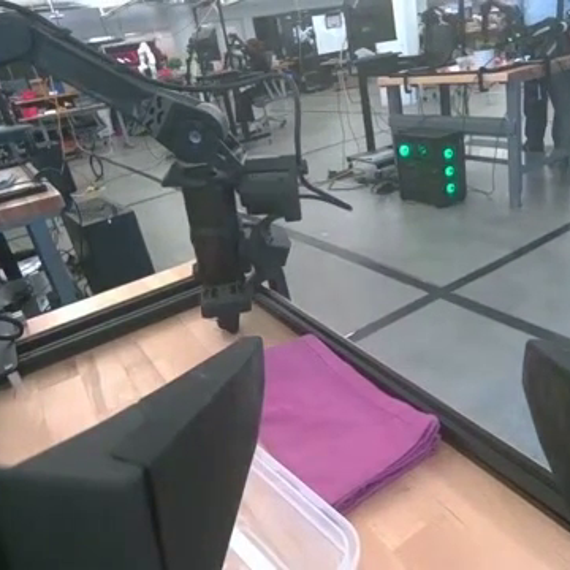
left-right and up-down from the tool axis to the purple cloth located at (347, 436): 1 centimeter to the left, then 23 centimeters down
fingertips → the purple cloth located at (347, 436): 36 centimeters
